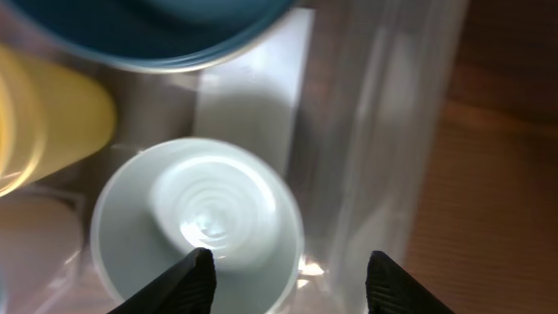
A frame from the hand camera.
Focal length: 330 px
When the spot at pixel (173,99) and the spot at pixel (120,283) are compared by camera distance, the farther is the spot at pixel (173,99).
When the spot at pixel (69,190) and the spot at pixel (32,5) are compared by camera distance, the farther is the spot at pixel (69,190).
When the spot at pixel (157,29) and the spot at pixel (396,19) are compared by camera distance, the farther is the spot at pixel (396,19).
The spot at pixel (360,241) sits 25 cm from the camera.
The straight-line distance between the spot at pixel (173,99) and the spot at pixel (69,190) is 11 cm.
